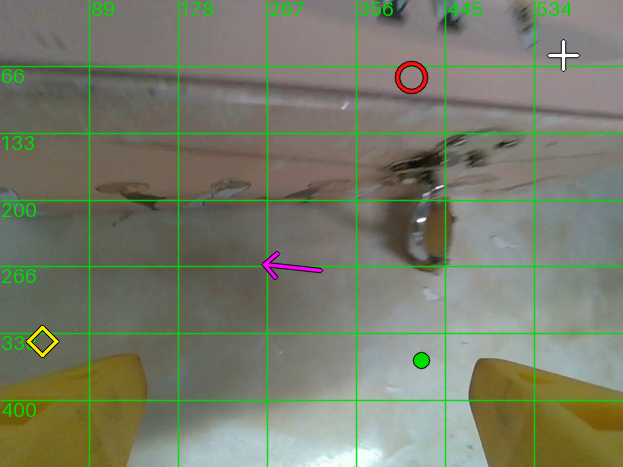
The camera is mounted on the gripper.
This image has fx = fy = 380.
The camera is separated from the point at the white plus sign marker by 3.6 inches.
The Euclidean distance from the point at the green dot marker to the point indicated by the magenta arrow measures 3.2 inches.
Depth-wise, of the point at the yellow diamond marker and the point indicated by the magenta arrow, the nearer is the point at the yellow diamond marker.
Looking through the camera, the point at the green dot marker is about 6.4 inches away.
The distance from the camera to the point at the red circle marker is 2.9 inches.
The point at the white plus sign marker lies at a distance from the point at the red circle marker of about 1.9 inches.
